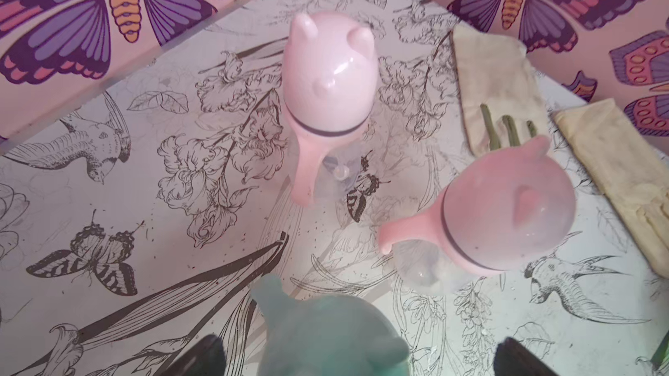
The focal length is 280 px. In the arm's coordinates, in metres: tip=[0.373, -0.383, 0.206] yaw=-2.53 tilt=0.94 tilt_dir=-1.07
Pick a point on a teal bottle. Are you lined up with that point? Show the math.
Teal bottle: at (329, 373)
Going straight down, the gripper lands at: (358, 351)
Gap right in the image ~ -0.010 m
Gap up in the image ~ -0.006 m
Image right, in the arm's axes = (cos(yaw), sin(yaw)) = (cos(-2.53), sin(-2.53)) = (-0.819, -0.574)
Image up, in the arm's axes = (-sin(yaw), cos(yaw)) = (0.574, -0.819)
Move = gap right * image right + gap up * image up = -0.010 * (-0.819, -0.574) + (-0.006) * (0.574, -0.819) = (0.005, 0.011) m
New position = tip + move = (0.373, -0.383) + (0.005, 0.011) = (0.378, -0.372) m
Length of the move = sqrt(0.005**2 + 0.011**2) = 0.012 m
Lined up (within 0.02 m)? 0.012 < 0.02, so yes
